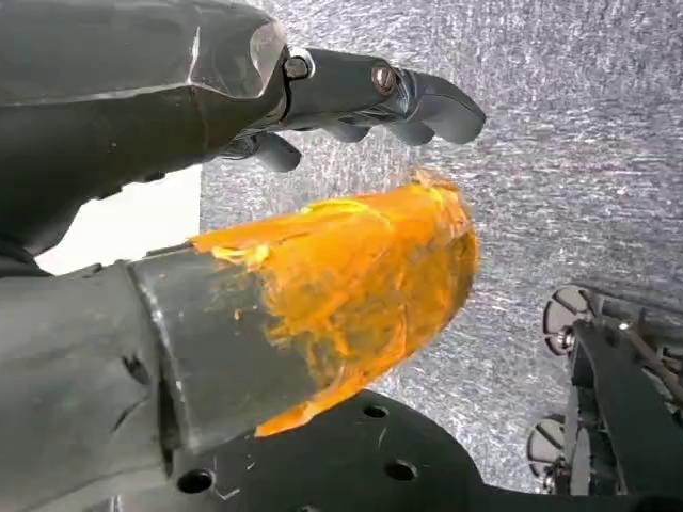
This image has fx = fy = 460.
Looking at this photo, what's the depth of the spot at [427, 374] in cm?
74.3 cm

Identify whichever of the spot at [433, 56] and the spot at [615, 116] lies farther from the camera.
the spot at [433, 56]

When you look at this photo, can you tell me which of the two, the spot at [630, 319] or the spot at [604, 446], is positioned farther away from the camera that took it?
the spot at [630, 319]

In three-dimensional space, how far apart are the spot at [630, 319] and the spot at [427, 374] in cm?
34.1 cm

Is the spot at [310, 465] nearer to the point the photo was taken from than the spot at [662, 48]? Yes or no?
yes

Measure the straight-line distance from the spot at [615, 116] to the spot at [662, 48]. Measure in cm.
7.6 cm

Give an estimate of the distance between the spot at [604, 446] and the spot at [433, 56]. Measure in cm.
57.8 cm

